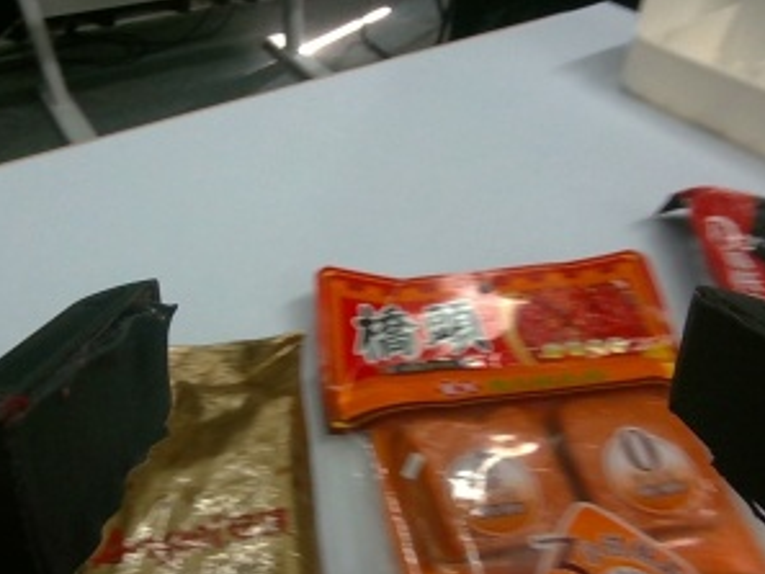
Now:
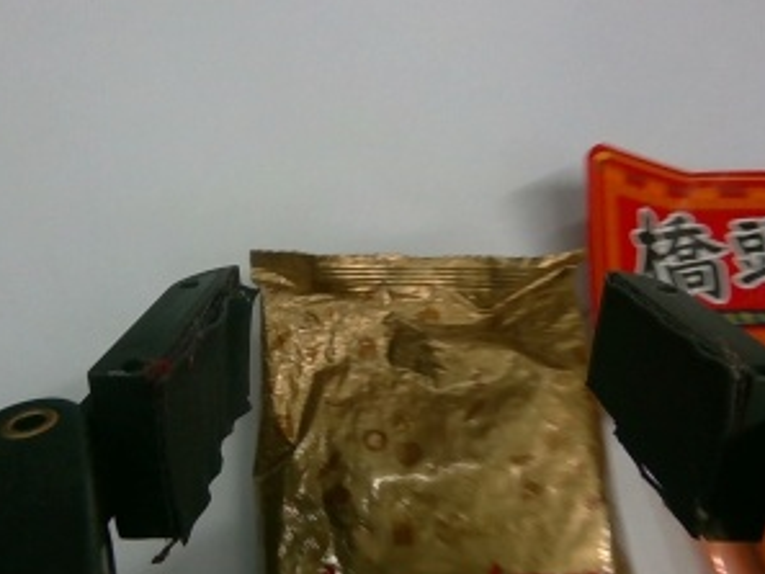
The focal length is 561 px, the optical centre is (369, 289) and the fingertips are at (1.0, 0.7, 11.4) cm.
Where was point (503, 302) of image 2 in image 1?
[256, 368]
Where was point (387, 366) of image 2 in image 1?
[174, 413]
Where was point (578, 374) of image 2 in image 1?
[288, 401]
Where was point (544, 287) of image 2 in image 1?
[284, 356]
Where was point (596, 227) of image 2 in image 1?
[324, 318]
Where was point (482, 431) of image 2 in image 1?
[222, 441]
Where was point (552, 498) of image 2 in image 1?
[259, 474]
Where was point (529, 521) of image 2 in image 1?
[242, 488]
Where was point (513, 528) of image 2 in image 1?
[232, 494]
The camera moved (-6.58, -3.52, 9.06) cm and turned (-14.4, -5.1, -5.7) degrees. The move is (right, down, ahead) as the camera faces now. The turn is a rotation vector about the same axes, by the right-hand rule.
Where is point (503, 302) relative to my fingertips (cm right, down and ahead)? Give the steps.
Match in image 1: (256, 368)
Lens distortion: small
Corrected for the turn = (256, 368) rotated by (14.4, 5.1, 5.7) degrees = (307, 217)
Parallax in x = 307 - 503 = -196 px
Pixels from centre = 307 - 369 = -62 px
Depth = (focal length * move right - pixels from centre * move ahead) / parallax = (561 * (-6.58) - (-62) * 9.06) / (-196) = (-3691.38 - (-561.72)) / (-196) = -3129.66 / (-196) = 16.0 cm
Right of the camera = (x - centre x) * depth / focal length = (503 - 369) * 16.0 / 561 = 3.8 cm
Down from the camera = (y - centre y) * depth / focal length = (302 - 289) * 16.0 / 561 = 0.4 cm
Offset = (right, down, depth) - fingertips = (3.8, 0.4, 16.0) - (1.0, 0.7, 11.4) = (2.8, -0.3, 4.6) cm
Between the fingers? no
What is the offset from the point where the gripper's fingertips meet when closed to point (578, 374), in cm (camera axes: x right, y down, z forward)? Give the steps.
Match in image 1: (288, 401)
Lens distortion: small
Corrected for the turn = (288, 401) rotated by (14.4, 5.1, 5.7) degrees = (336, 252)
Parallax in x = 336 - 578 = -242 px
Pixels from centre = 336 - 369 = -33 px
Depth = (focal length * move right - pixels from centre * move ahead) / parallax = (561 * (-6.58) - (-33) * 9.06) / (-242) = (-3691.38 - (-298.98)) / (-242) = -3392.4 / (-242) = 14.0 cm
Right of the camera = (x - centre x) * depth / focal length = (578 - 369) * 14.0 / 561 = 5.2 cm
Down from the camera = (y - centre y) * depth / focal length = (374 - 289) * 14.0 / 561 = 2.1 cm
Offset = (right, down, depth) - fingertips = (5.2, 2.1, 14.0) - (1.0, 0.7, 11.4) = (4.2, 1.4, 2.6) cm
Between the fingers? no
